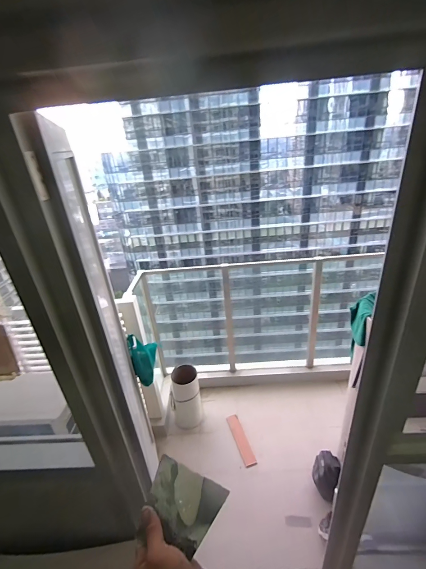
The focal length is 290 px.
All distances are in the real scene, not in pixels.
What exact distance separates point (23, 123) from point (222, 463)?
2.168 m

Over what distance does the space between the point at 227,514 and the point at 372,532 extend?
83.5cm

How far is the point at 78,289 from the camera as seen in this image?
2.419 feet

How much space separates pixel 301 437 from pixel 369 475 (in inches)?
49.70

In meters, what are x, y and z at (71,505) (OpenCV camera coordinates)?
(-0.710, 1.105, 1.432)

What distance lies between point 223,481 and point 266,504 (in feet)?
0.980

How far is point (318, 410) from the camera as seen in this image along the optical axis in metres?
2.233

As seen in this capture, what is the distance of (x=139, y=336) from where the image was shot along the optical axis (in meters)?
1.781

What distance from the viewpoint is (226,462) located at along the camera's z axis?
200.3 cm

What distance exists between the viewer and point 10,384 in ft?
3.817

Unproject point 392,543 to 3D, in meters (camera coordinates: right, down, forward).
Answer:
(0.865, 1.241, 1.373)

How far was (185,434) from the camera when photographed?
2084mm

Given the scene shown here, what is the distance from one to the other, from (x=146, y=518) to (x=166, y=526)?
0.029 meters

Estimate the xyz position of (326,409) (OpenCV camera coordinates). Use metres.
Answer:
(0.882, 0.973, 2.225)

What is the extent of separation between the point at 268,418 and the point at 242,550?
0.803m

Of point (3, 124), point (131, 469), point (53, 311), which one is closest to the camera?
point (3, 124)

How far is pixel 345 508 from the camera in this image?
99.5 centimetres

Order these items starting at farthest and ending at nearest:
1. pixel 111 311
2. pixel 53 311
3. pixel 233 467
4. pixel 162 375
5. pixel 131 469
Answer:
pixel 162 375, pixel 233 467, pixel 111 311, pixel 131 469, pixel 53 311

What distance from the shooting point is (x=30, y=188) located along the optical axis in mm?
560

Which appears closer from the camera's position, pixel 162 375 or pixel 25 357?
pixel 25 357

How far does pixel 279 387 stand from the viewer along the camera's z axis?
2.547m

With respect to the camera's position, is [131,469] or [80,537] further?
[80,537]

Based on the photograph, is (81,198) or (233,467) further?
(233,467)
